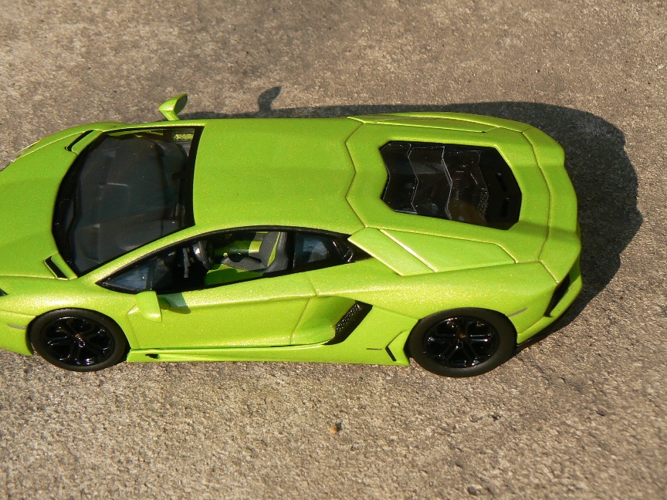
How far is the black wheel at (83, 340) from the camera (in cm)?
43.6
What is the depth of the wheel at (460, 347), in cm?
43.1
